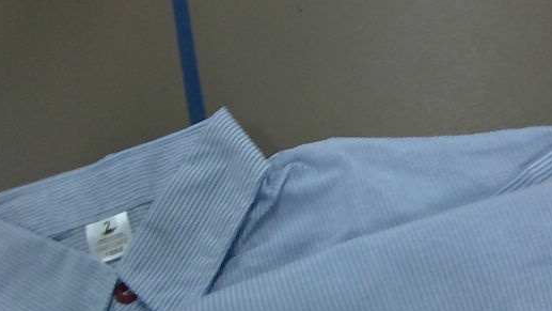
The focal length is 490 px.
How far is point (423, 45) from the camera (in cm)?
28.0
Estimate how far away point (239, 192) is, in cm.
25.7
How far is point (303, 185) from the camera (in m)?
0.259
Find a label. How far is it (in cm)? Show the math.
Pixel: (109, 236)
Opposite edges: (88, 243), (130, 233)
Apparent span = √((130 − 88)² + (243 − 233)²) = 43 px
Actual span ≈ 2.5 cm
Distance from the camera = focal length × actual span / apparent span = 490 × 2.5 / 43 = 28.5 cm
